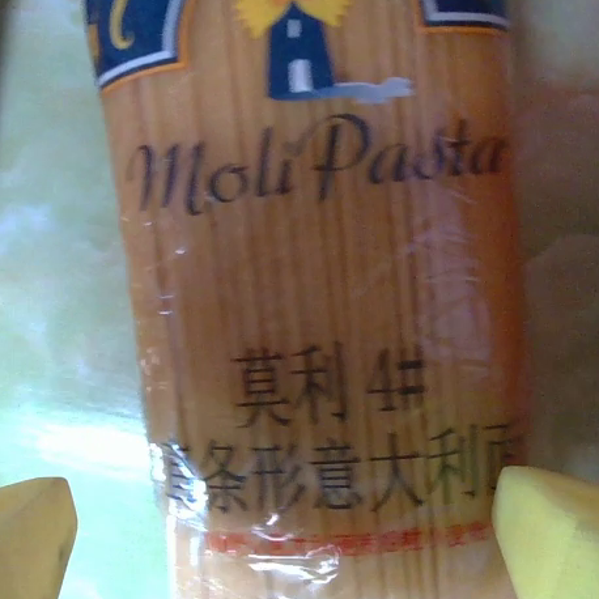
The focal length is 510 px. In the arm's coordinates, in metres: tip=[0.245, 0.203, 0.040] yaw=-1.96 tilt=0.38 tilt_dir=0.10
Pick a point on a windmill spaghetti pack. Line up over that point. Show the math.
Windmill spaghetti pack: at (308, 132)
Going straight down, the gripper lands at: (285, 497)
Offset right in the picture ≈ 0.005 m
Offset up in the picture ≈ 0.064 m
Picture right, in the arm's axes = (cos(yaw), sin(yaw)) = (cos(-1.96), sin(-1.96)) = (-0.379, -0.925)
Picture up, in the arm's axes = (-sin(yaw), cos(yaw)) = (0.925, -0.379)
Move = offset right · picture right + offset up · picture up = 0.005 · (-0.379, -0.925) + 0.064 · (0.925, -0.379) = (0.057, -0.029) m
New position = tip + move = (0.245, 0.203) + (0.057, -0.029) = (0.302, 0.174) m
Distance to move = √(0.057² + (-0.029)²) = 0.064 m
Lined up to begin with (within 0.02 m)? 0.064 ≥ 0.02, so no
